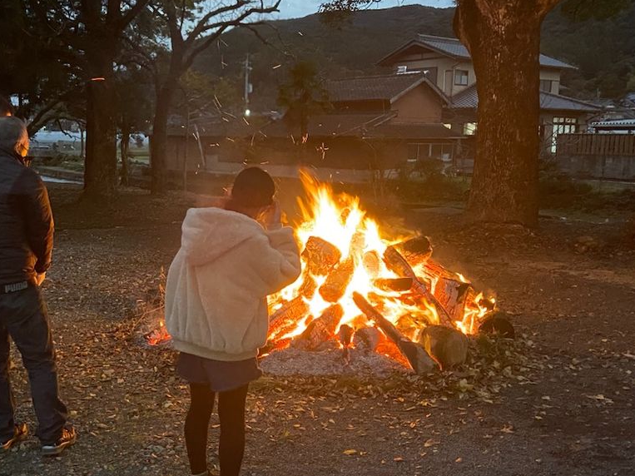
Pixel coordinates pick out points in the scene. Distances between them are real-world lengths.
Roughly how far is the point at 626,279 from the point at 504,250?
2.58m

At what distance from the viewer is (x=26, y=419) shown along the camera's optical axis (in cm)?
505

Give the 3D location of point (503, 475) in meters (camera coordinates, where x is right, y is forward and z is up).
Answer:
(1.08, 4.38, -1.39)

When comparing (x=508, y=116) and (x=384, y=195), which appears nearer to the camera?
(x=508, y=116)

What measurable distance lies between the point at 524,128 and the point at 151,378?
956 centimetres

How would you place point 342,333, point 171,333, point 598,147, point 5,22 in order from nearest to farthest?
point 171,333
point 342,333
point 5,22
point 598,147

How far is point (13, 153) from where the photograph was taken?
4316 millimetres

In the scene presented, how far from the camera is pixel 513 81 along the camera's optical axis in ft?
43.7

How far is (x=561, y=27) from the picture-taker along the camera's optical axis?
234 feet

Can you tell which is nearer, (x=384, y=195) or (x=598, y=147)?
(x=384, y=195)

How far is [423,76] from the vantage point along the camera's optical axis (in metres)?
41.8

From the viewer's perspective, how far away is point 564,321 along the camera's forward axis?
8051 millimetres

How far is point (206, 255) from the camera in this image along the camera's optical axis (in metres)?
3.48

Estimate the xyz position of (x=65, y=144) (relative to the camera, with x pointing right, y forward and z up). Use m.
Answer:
(-20.91, 61.50, 7.76)

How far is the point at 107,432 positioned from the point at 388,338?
8.35ft

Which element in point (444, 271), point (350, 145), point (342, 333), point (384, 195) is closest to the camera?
point (342, 333)

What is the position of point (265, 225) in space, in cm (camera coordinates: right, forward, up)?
(-27, 382, 6)

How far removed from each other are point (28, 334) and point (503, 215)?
10.7m

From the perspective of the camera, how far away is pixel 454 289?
7.25 metres

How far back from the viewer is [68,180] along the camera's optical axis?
34.1 meters

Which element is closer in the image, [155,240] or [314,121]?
[155,240]

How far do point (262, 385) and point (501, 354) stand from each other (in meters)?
2.19

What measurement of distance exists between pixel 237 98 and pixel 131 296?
34.1 metres
